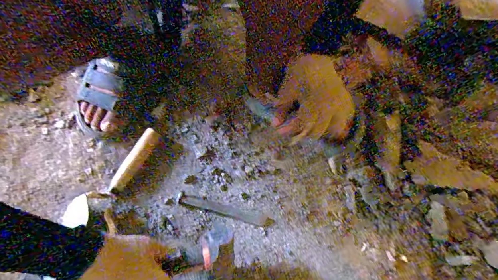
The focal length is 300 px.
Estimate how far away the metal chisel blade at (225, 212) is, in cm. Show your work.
Edges: (179, 197), (273, 223)
True size ≈ 18.2 cm
Size in pixels = √((273 − 179)² + (223 − 197)²) = 98 px
Depth = focal length × true size ÷ size in pixels = 300 × 18.2 ÷ 98 = 55.7 cm
